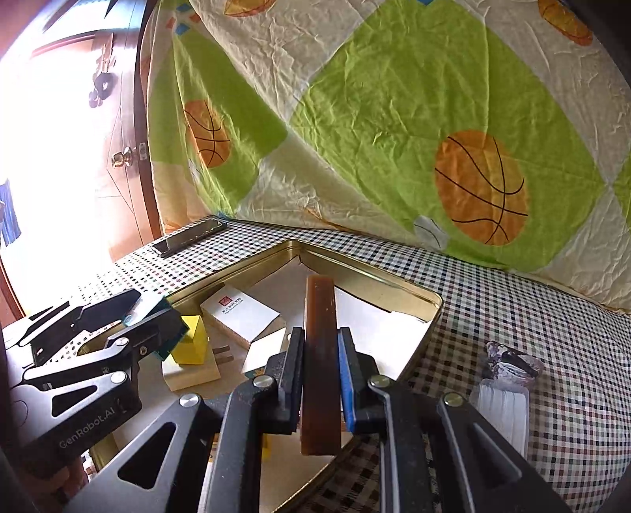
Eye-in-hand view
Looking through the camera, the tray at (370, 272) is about 248 millimeters away.
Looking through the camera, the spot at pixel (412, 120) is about 263 millimeters away.
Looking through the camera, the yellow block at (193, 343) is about 152 millimeters away.
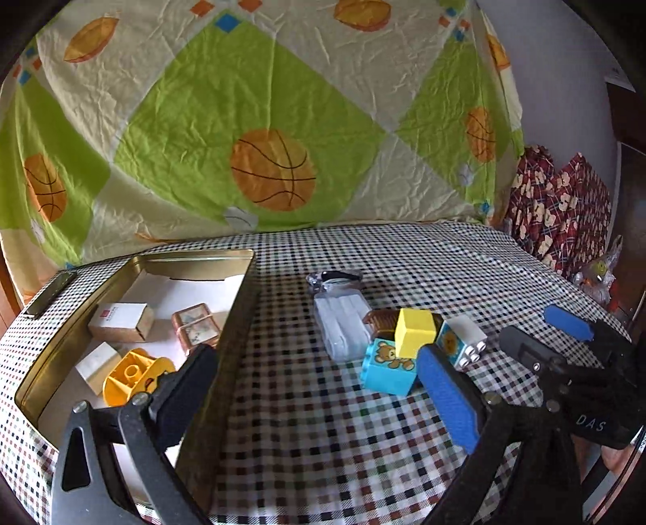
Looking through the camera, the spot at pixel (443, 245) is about 447 millimeters away.
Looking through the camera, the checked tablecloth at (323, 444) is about 142 millimeters away.
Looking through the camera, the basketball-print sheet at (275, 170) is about 407 millimeters away.
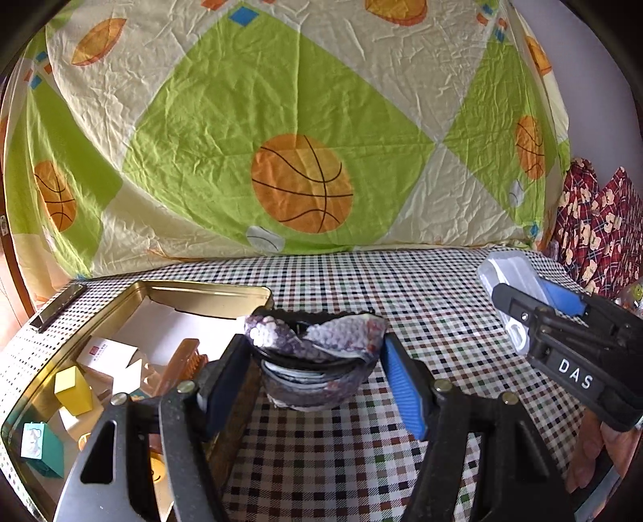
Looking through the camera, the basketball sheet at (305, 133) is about 318 millimeters away.
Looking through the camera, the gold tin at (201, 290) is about 260 millimeters away.
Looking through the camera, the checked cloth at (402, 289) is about 331 millimeters away.
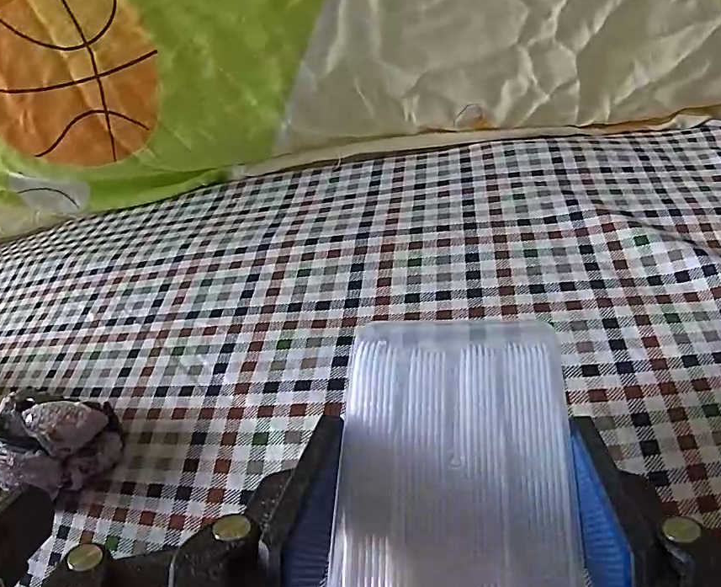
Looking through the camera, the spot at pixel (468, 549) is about 94 millimeters away.
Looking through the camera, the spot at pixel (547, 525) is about 92 millimeters away.
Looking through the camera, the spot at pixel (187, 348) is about 235 millimeters away.
